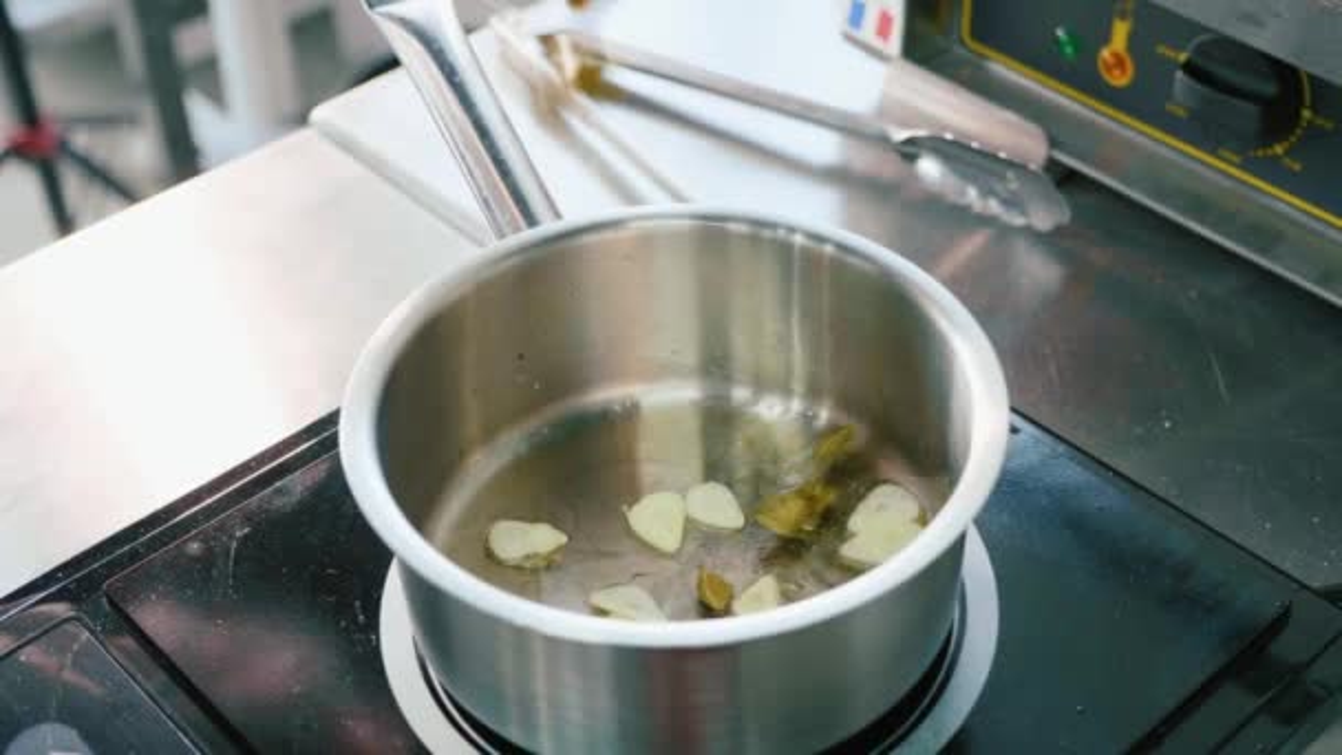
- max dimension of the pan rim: 18.7cm.
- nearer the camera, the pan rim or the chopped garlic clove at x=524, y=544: The pan rim.
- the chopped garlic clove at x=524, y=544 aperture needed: 1.5cm.
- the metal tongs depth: 96.8cm.
